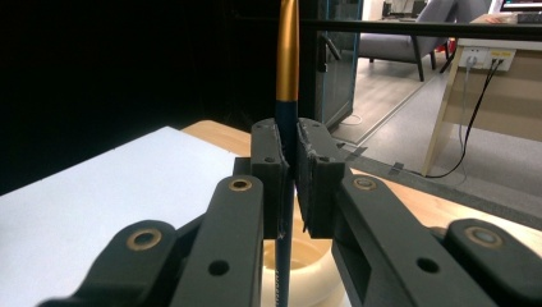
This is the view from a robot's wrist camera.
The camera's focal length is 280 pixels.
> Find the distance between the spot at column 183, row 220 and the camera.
362 mm
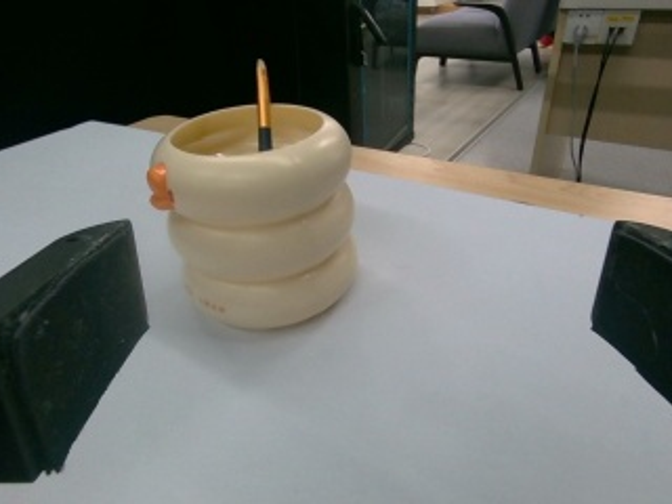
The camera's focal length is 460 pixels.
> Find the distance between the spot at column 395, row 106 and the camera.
2003 mm
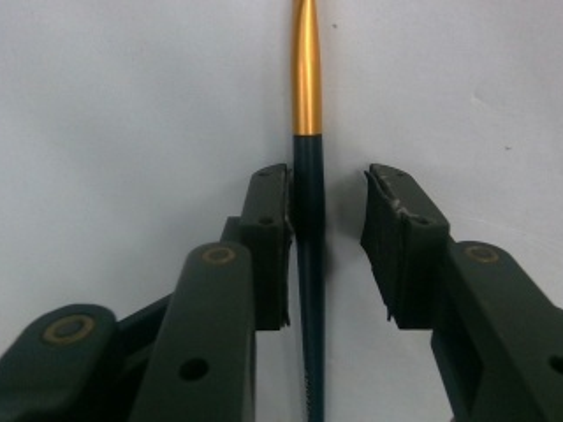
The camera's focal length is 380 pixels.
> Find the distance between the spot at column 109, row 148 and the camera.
106 mm
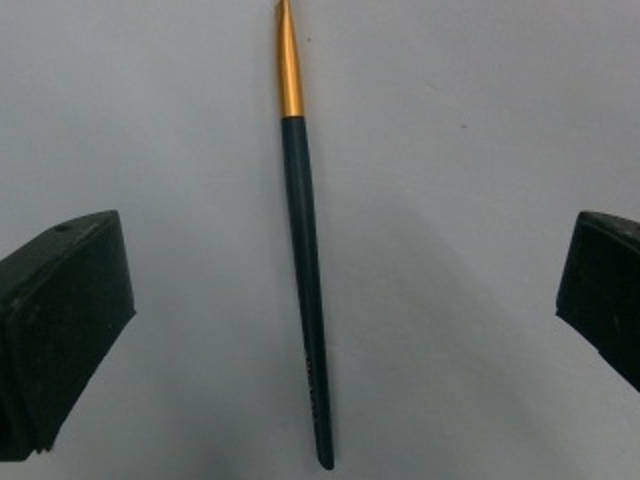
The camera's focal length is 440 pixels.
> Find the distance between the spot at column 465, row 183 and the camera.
138 mm
